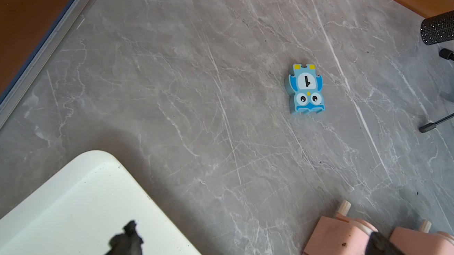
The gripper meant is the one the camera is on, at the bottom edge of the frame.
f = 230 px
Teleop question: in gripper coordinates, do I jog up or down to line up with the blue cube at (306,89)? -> down
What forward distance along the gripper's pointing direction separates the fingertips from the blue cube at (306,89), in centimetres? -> 25.7
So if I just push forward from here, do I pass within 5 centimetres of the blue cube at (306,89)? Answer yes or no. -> no
